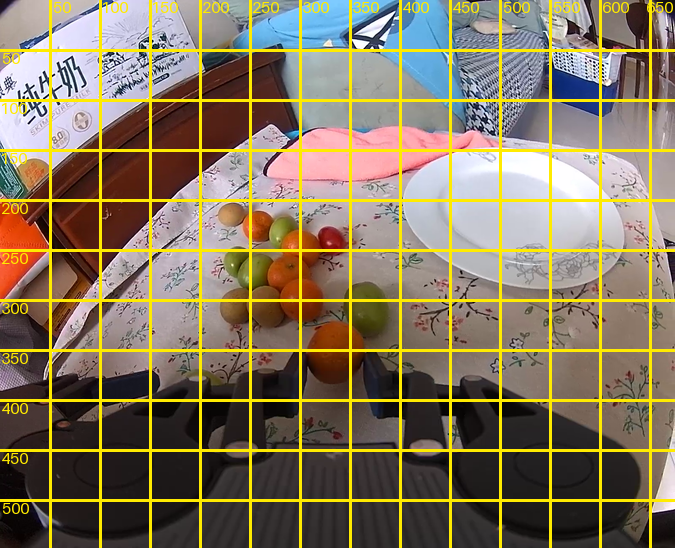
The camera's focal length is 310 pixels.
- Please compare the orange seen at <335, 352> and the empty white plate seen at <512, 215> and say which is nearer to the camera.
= orange
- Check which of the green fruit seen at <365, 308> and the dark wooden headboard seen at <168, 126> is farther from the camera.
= dark wooden headboard
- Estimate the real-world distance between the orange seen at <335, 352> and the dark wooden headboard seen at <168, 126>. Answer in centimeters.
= 41.3
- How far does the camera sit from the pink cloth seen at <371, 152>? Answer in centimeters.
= 33.6
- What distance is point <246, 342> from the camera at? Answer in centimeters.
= 22.4
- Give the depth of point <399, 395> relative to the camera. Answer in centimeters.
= 9.4
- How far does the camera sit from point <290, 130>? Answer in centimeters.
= 55.0
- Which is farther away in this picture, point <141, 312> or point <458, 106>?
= point <458, 106>
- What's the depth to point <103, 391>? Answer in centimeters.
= 15.0
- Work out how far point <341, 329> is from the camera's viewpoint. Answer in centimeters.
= 14.3
